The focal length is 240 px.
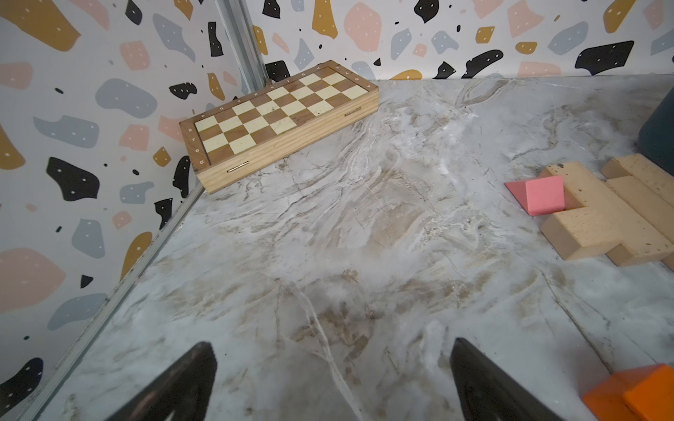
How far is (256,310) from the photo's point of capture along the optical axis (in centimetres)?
17.4

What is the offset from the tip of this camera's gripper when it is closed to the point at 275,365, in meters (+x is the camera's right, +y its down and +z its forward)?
(-0.037, 0.038, 0.056)

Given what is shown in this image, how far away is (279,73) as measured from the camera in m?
0.43

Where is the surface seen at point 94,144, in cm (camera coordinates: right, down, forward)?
(-24.8, -7.2, 24.6)

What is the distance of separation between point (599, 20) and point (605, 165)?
0.24 metres

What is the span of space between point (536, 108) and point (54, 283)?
0.53m

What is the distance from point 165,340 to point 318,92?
0.28 metres

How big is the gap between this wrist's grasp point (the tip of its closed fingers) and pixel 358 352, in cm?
6.4

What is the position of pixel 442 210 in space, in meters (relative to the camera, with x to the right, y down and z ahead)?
(0.095, -0.006, 0.206)

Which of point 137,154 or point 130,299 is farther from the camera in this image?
point 137,154

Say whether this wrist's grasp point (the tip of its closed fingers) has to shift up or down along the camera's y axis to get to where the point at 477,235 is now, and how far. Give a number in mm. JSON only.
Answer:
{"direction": "up", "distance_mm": 37}

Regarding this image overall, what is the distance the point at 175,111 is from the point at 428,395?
399mm

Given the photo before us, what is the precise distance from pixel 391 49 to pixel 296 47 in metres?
0.15

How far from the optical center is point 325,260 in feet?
0.63

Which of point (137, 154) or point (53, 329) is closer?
point (53, 329)

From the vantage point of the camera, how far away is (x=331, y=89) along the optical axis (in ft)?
0.99

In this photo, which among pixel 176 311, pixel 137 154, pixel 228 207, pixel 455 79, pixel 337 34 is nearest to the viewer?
pixel 176 311

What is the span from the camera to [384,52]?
370 mm

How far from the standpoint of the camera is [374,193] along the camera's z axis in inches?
8.95

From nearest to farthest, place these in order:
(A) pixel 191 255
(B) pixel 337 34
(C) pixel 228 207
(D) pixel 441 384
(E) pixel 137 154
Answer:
(D) pixel 441 384 < (A) pixel 191 255 < (C) pixel 228 207 < (E) pixel 137 154 < (B) pixel 337 34

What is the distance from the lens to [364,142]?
277mm

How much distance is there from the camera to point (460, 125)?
27.4cm

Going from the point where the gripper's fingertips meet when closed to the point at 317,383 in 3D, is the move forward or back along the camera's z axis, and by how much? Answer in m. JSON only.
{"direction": "forward", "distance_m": 0.047}

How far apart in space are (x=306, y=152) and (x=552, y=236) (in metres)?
0.23

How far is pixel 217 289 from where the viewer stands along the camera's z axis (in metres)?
0.19

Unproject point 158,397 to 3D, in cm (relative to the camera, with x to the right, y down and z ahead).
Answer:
(-4.9, 4.7, 6.6)

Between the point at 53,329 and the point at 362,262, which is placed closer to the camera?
the point at 362,262
